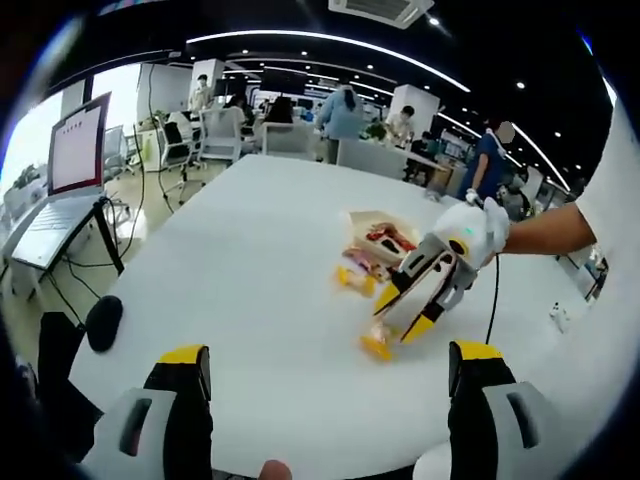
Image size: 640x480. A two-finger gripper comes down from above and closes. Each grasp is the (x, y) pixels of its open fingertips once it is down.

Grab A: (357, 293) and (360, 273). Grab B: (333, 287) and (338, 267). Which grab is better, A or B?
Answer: A

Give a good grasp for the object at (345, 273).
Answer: [[338, 264], [356, 295]]

